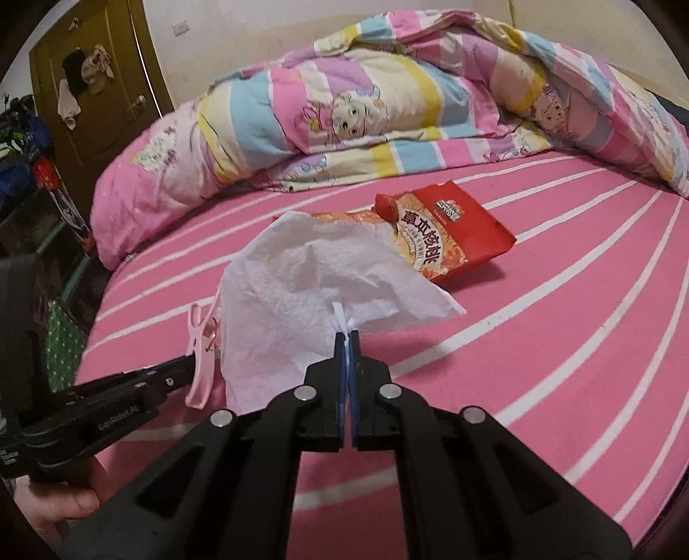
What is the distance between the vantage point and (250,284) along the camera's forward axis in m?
0.128

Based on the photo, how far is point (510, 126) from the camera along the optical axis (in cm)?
36.3

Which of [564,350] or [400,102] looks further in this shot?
[400,102]

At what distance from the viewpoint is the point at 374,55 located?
0.358 metres

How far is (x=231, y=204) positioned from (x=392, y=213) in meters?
0.295

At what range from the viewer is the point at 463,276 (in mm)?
209

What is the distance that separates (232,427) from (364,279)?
0.285 feet

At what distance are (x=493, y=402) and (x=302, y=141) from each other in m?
0.394

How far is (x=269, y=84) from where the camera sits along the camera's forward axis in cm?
35.0

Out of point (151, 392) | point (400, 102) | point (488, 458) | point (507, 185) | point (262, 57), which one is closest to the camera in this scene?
point (488, 458)

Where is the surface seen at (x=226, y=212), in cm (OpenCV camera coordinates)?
(-19.2, -10.6, 39.0)

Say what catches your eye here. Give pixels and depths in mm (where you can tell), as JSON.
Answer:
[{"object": "red snack wrapper", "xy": [448, 233], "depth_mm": 206}, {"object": "pink striped sheet", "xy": [581, 302]}, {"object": "white tissue", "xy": [302, 293], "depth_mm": 129}, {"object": "rumpled cartoon-print quilt", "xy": [388, 112], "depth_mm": 341}, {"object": "brown door", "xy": [95, 99]}]

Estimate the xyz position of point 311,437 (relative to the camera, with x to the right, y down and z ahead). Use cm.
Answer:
(-0.9, 4.5, 6.4)

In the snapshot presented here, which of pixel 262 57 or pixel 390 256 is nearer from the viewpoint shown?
pixel 390 256

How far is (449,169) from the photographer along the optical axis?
35.2cm

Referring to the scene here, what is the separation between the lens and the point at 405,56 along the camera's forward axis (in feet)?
1.146

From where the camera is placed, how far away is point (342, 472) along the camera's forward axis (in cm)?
12.4

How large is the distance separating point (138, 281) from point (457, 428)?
423mm
